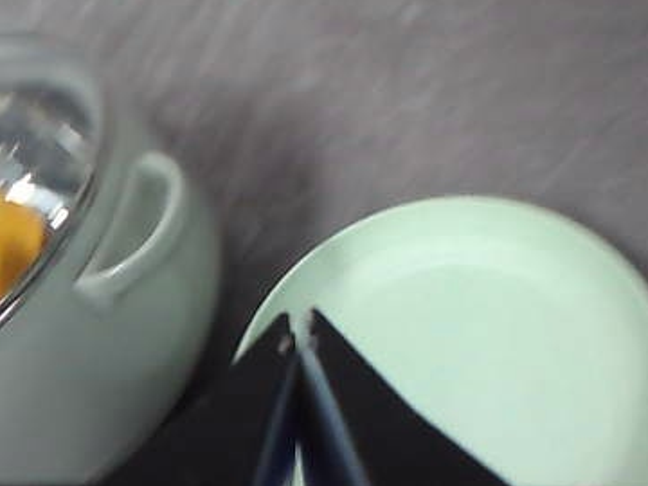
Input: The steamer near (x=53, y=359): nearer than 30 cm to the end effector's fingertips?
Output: Yes.
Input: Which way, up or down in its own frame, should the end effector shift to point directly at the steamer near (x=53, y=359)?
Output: Down.
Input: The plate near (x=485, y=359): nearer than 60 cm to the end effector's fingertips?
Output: Yes.
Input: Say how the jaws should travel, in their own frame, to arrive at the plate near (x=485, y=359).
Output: Right by 8.6 cm, down by 14.4 cm, forward by 20.6 cm.
